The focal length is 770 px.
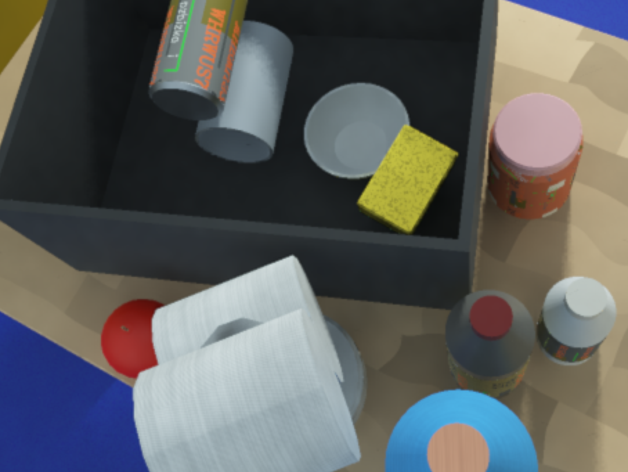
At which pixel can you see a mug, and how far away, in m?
(251, 97), 0.708 m

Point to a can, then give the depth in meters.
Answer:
[198, 44], 0.660 meters

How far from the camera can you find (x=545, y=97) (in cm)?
65.1

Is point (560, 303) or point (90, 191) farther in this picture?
point (90, 191)

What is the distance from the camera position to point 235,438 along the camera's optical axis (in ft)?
1.40

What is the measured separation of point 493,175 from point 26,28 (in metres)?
0.58

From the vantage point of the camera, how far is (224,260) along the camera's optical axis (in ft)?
2.23

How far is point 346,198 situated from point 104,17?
0.31m

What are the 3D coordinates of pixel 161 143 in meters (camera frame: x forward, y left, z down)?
(0.834, 0.164, -0.099)

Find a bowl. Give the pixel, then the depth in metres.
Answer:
(353,129), 0.791 metres

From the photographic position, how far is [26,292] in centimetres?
80.5

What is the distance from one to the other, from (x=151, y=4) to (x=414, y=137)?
0.34 m

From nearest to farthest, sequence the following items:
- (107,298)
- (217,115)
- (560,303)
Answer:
1. (560,303)
2. (217,115)
3. (107,298)

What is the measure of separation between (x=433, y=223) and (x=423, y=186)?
0.208ft

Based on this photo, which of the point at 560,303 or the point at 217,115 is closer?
the point at 560,303

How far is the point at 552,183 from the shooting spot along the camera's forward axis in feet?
2.13

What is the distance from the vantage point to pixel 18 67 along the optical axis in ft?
2.99

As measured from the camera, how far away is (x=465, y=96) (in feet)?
2.57

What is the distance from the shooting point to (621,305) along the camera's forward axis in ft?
2.25

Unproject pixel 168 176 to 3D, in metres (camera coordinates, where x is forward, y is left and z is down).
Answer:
(0.818, 0.153, -0.063)
